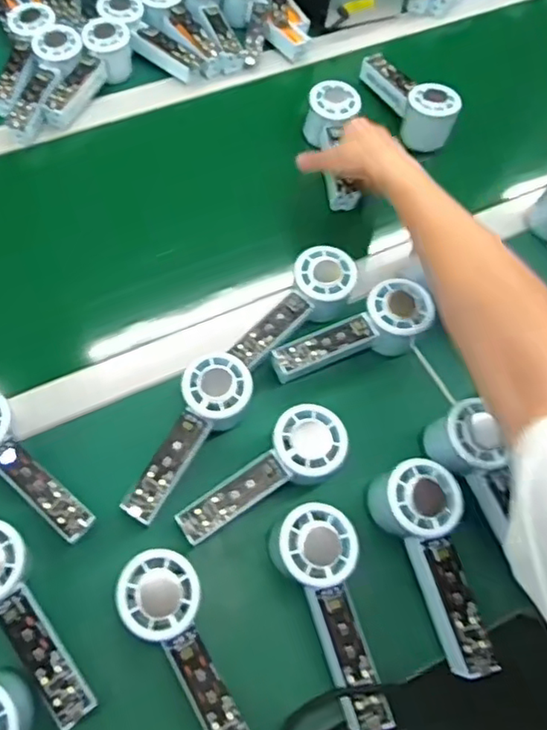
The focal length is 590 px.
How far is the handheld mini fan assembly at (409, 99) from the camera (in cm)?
72.5
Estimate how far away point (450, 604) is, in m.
0.435
